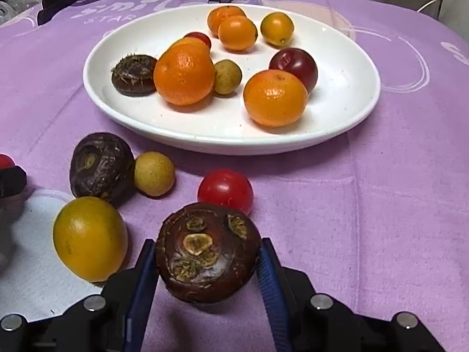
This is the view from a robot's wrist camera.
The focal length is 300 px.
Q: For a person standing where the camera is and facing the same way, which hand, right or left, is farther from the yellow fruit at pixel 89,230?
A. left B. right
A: B
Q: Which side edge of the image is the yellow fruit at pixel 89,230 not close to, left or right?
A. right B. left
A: A
